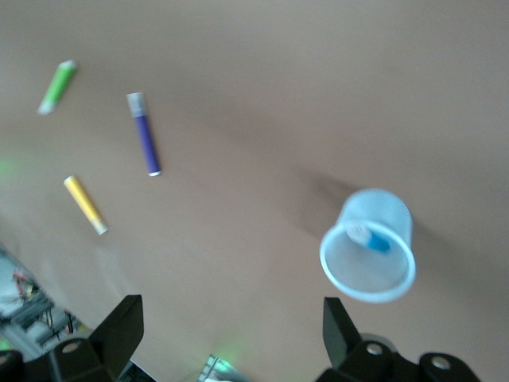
For the fingertips to be even with the blue marker seen at [135, 99], the arm must advance 13 inches.
To be in line with the blue marker seen at [135, 99], the fingertips should slide 7 inches left.
In the end effector frame, the vertical misalignment between the approach axis and the blue marker seen at [135, 99] is 7 inches up.
